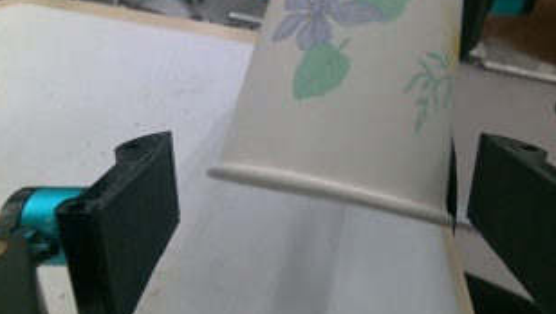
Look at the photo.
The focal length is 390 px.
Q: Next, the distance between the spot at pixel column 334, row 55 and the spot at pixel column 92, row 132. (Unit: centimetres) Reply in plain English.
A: The spot at pixel column 334, row 55 and the spot at pixel column 92, row 132 are 25.3 cm apart.
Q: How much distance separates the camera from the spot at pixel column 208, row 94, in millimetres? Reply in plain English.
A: The distance from the camera to the spot at pixel column 208, row 94 is 358 mm.
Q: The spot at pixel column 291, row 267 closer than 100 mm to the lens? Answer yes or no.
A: No.
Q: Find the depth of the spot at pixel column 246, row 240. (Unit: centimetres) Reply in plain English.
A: The spot at pixel column 246, row 240 has a depth from the camera of 21.6 cm.
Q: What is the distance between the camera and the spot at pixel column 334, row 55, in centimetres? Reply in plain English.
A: Along the camera's viewing axis, the spot at pixel column 334, row 55 is 7.8 cm out.
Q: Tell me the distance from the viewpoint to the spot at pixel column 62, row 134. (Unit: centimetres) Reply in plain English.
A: The z-distance from the camera to the spot at pixel column 62, row 134 is 27.9 cm.
